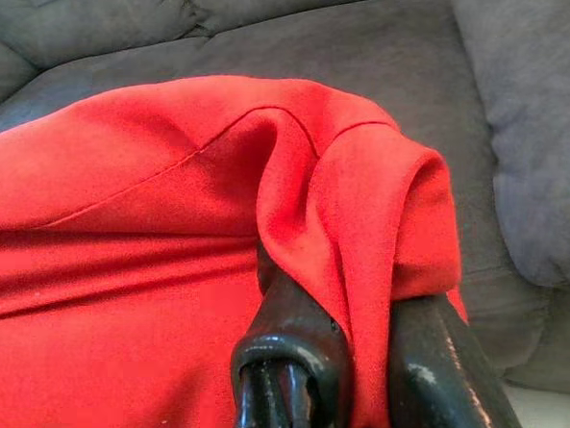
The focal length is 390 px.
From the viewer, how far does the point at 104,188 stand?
9.1 centimetres

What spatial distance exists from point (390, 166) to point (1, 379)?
0.358 ft

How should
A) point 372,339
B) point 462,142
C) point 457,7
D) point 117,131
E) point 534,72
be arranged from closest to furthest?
point 372,339
point 117,131
point 534,72
point 462,142
point 457,7

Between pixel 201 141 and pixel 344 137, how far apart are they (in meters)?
0.031

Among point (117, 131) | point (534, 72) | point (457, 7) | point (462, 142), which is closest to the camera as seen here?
point (117, 131)

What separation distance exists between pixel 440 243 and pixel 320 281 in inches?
0.85

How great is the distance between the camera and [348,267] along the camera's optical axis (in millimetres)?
62

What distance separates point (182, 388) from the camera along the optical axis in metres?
0.096

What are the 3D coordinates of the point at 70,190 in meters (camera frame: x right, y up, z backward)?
(-0.051, 0.006, -0.091)

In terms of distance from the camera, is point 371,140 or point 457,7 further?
point 457,7

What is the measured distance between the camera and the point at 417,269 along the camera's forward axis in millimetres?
63

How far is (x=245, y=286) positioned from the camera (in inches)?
4.11

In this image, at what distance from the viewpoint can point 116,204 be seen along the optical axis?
9.1 cm

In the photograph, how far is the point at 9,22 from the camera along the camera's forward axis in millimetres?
847

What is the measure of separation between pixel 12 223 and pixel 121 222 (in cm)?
2.6

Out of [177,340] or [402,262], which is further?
[177,340]

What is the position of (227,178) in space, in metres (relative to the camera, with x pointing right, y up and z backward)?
(-0.013, 0.008, -0.089)

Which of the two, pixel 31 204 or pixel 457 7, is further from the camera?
pixel 457 7

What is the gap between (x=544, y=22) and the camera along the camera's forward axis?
0.332 meters

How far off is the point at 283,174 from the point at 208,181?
2.3 centimetres

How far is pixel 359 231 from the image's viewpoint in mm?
62

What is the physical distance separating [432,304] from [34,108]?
862 mm

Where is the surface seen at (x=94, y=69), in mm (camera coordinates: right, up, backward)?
(-383, 290, -760)
